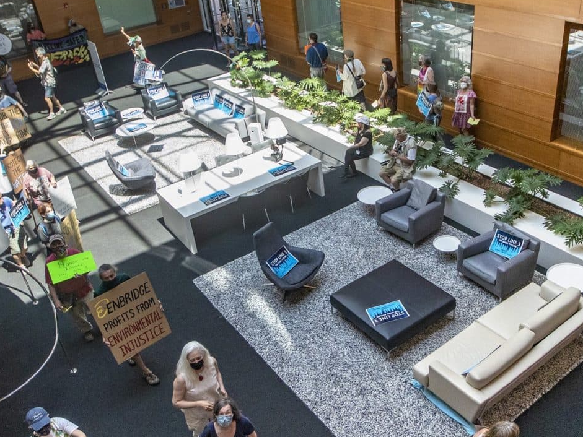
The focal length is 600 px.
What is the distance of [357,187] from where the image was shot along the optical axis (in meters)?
10.9

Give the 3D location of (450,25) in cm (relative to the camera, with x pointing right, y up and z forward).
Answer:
(309, 374, 1136)

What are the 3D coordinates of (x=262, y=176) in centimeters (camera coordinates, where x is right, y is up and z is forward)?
(-48, 72, 1019)

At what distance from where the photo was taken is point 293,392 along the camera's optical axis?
279 inches

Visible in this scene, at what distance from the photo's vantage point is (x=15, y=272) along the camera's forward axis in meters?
10.1

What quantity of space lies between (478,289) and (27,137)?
36.9 ft

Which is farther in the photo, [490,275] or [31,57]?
[31,57]

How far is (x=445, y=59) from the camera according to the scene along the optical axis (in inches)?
465

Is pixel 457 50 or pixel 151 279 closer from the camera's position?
pixel 151 279

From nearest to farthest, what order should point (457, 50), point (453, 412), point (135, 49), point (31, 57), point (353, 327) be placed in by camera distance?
point (453, 412)
point (353, 327)
point (457, 50)
point (135, 49)
point (31, 57)

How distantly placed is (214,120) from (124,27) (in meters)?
8.83

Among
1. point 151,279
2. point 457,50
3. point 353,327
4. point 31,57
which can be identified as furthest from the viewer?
point 31,57

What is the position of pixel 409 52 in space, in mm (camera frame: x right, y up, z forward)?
(2533, 3561, 12590)

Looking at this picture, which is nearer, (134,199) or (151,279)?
(151,279)

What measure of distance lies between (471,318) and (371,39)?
24.8 ft

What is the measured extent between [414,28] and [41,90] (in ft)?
37.3

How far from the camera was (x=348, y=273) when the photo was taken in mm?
8779

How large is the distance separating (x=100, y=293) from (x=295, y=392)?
252 cm

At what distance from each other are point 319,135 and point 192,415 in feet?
23.8

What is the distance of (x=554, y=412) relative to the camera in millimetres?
6374

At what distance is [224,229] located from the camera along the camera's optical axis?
10.2m

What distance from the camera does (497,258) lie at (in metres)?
8.14

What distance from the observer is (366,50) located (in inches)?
526
